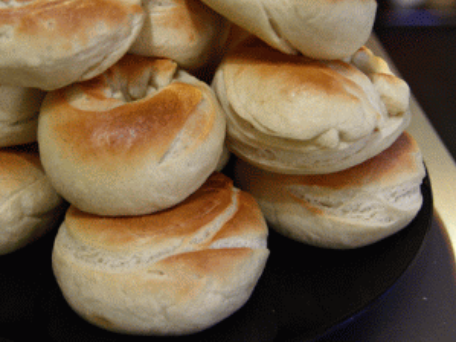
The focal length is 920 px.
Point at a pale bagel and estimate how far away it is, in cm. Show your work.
Pixel: (163, 263)
Edge pixels: (58, 283), (266, 241)
Apparent size = sqrt((266 - 58)^2 + (283 - 241)^2) = 212 px
True size: about 9.8 cm
Distance = focal length * true size / apparent size = 920 * 9.8 / 212 = 42.5 cm
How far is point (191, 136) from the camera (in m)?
0.43
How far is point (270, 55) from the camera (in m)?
0.46
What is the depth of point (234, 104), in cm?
45.2
